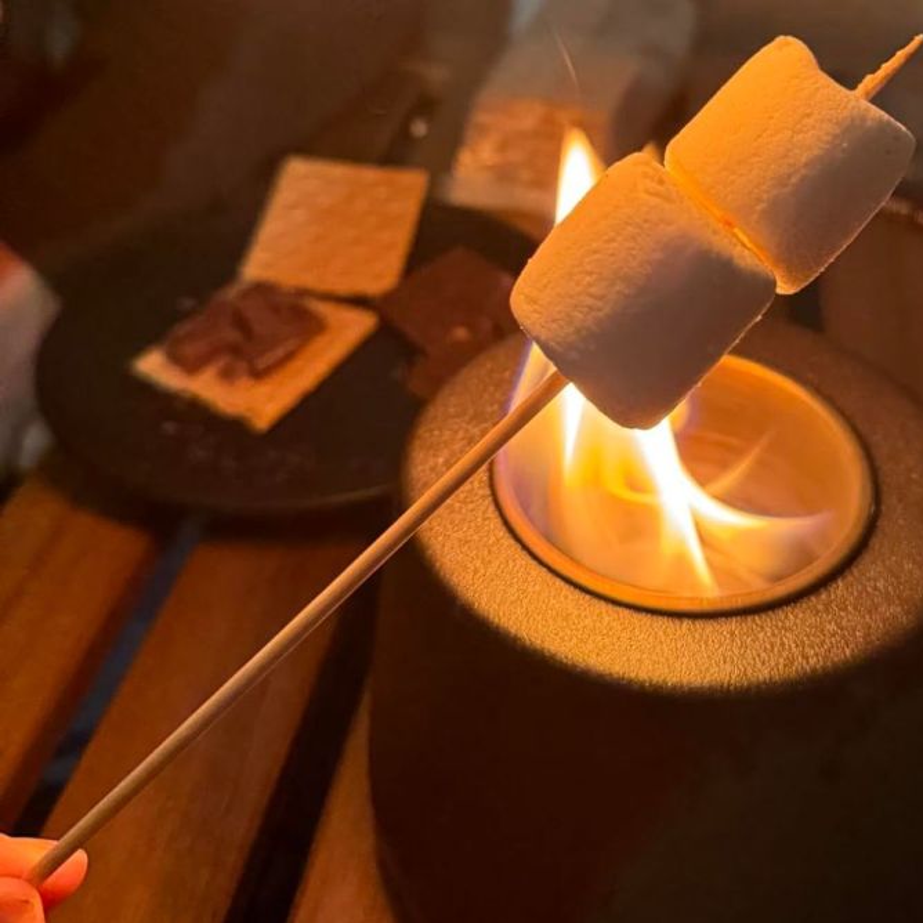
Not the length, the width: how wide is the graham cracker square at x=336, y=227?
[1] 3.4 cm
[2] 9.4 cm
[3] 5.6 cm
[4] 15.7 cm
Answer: [3] 5.6 cm
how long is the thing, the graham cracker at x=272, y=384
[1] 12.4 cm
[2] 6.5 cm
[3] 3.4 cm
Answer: [2] 6.5 cm
